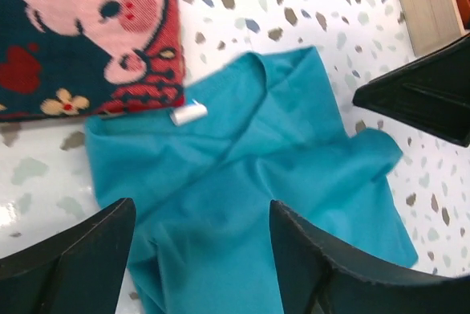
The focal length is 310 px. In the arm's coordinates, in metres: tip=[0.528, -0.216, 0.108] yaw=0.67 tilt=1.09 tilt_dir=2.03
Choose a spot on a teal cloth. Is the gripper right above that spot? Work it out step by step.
Teal cloth: at (203, 178)
Where the gripper would land: (177, 209)
Error right in the picture ~ 0.026 m
Error up in the picture ~ 0.023 m
Picture right, in the arm's axes = (cos(yaw), sin(yaw)) = (cos(0.67), sin(0.67)) = (0.784, 0.621)
Picture up, in the arm's axes = (-sin(yaw), cos(yaw)) = (-0.621, 0.784)
Move = error right * picture right + error up * picture up = 0.026 * (0.784, 0.621) + 0.023 * (-0.621, 0.784) = (0.006, 0.034) m
Goal = tip + move = (0.528, -0.216) + (0.006, 0.034) = (0.534, -0.182) m
Distance to move = sqrt(0.006**2 + 0.034**2) = 0.035 m
Lined up (within 0.02 m)? 0.035 >= 0.02, so no
